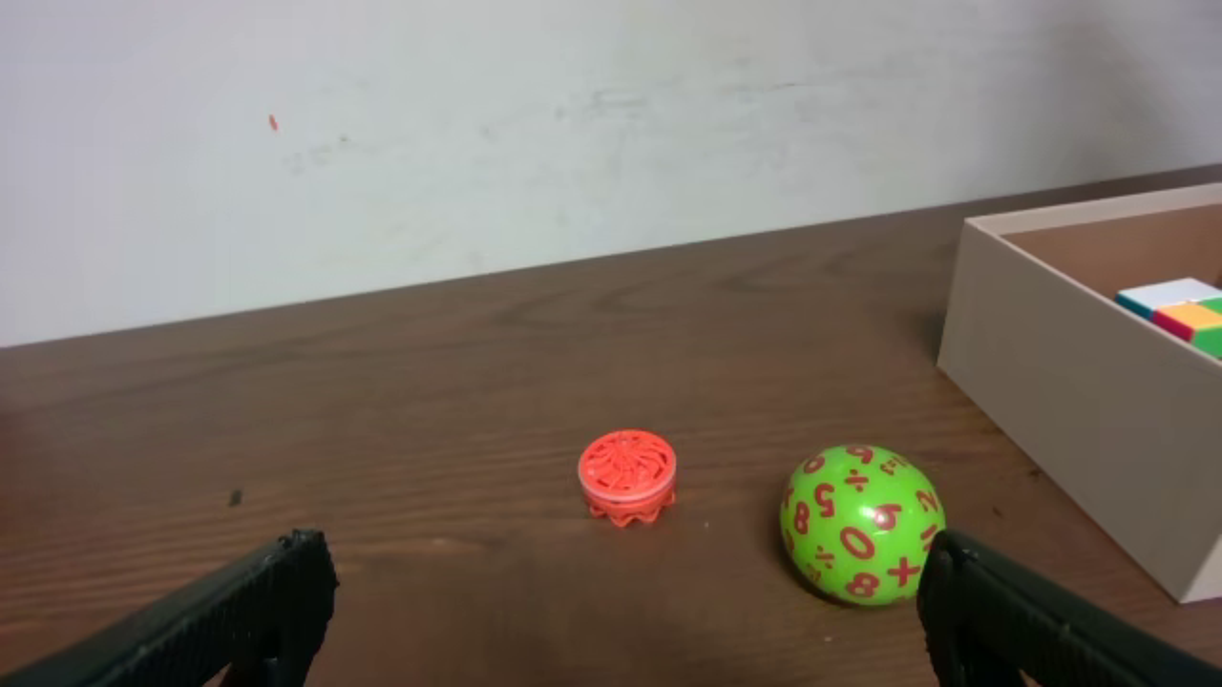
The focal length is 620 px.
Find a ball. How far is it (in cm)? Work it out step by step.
Position in the image: (863, 516)
Edges: (827, 592), (889, 451)
Size in pixels = sqrt((889 - 827)^2 + (592 - 451)^2) = 154 px
Actual size: about 6.2 cm
Depth = focal length * actual size / size in pixels = 620 * 6.2 / 154 = 25.0 cm
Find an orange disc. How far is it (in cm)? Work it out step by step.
Position in the image: (625, 466)
Edges: (579, 478), (674, 478)
Size in pixels = 674 - 579 = 95 px
Actual size: about 4.9 cm
Depth = focal length * actual size / size in pixels = 620 * 4.9 / 95 = 32.0 cm
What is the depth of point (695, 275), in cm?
55.5
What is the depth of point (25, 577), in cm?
33.4
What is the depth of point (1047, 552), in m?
0.28
